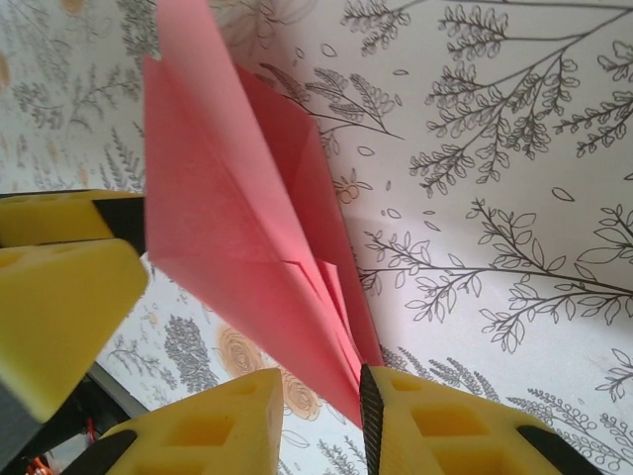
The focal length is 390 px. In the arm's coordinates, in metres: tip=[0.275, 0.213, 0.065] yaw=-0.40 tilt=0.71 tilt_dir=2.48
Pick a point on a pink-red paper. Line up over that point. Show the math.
Pink-red paper: at (219, 182)
Where the gripper would land: (423, 305)
Error right in the image ≈ -0.071 m
Error up in the image ≈ 0.040 m
Image right, in the arm's axes = (cos(yaw), sin(yaw)) = (cos(-0.40), sin(-0.40)) = (0.921, -0.389)
Image up, in the arm's axes = (-sin(yaw), cos(yaw)) = (0.389, 0.921)
Move = error right * image right + error up * image up = -0.071 * (0.921, -0.389) + 0.040 * (0.389, 0.921) = (-0.050, 0.064) m
New position = tip + move = (0.275, 0.213) + (-0.050, 0.064) = (0.225, 0.277) m
Distance to move = sqrt((-0.050)^2 + 0.064^2) = 0.081 m
Lined up before moving (within 0.02 m)? 0.081 >= 0.02, so no
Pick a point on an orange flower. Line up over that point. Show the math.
Orange flower: at (242, 358)
Where the gripper would land: (423, 305)
Error right in the image ≈ -0.104 m
Error up in the image ≈ -0.062 m
Image right, in the arm's axes = (cos(yaw), sin(yaw)) = (cos(-0.40), sin(-0.40)) = (0.921, -0.389)
Image up, in the arm's axes = (-sin(yaw), cos(yaw)) = (0.389, 0.921)
Move = error right * image right + error up * image up = -0.104 * (0.921, -0.389) + (-0.062) * (0.389, 0.921) = (-0.120, -0.017) m
New position = tip + move = (0.275, 0.213) + (-0.120, -0.017) = (0.155, 0.196) m
Distance to move = sqrt((-0.120)^2 + (-0.017)^2) = 0.121 m
Lined up before moving (within 0.02 m)? 0.121 >= 0.02, so no
